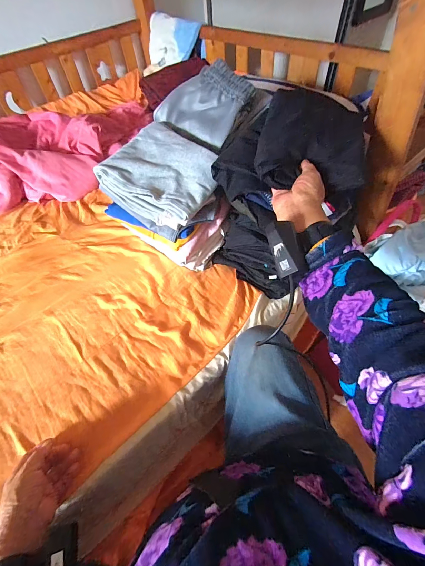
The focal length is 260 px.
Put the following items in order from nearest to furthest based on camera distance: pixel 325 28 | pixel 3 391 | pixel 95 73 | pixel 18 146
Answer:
pixel 3 391, pixel 18 146, pixel 95 73, pixel 325 28

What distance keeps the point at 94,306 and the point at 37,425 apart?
9.55 inches

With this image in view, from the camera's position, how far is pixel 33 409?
1.589 feet

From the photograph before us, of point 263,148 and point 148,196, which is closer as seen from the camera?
point 263,148

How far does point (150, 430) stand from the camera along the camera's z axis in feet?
1.507

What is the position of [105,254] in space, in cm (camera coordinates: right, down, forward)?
(-27.6, -7.3, 68.4)

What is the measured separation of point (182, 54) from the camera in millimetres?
1311

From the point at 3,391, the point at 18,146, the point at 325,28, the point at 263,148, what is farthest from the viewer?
the point at 325,28

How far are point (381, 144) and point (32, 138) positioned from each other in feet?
3.811

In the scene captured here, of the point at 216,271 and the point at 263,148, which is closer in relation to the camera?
the point at 263,148

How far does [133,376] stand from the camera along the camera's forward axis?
510 mm

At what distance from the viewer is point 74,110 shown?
1296 millimetres

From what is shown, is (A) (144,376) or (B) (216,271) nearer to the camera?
(A) (144,376)

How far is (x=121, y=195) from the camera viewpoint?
0.521 metres

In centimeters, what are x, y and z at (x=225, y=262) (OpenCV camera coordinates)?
(3.1, -5.1, 64.3)

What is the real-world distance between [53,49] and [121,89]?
32.2 centimetres

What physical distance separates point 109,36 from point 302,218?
1663 millimetres

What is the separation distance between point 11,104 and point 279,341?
5.198 feet

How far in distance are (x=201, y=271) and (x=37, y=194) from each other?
0.617 m

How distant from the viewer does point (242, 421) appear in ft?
1.387

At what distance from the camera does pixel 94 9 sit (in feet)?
4.887

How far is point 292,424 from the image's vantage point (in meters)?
0.382

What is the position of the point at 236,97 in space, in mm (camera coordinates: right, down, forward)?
(49, -379, 538)
